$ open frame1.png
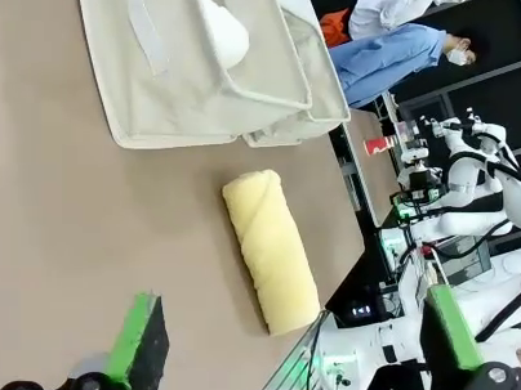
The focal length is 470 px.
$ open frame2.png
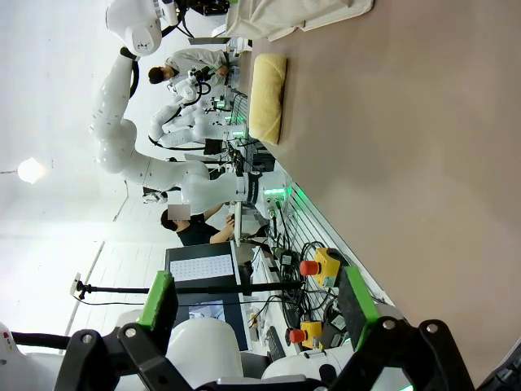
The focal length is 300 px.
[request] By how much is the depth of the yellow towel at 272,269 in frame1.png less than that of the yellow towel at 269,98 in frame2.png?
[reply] 3.6 inches
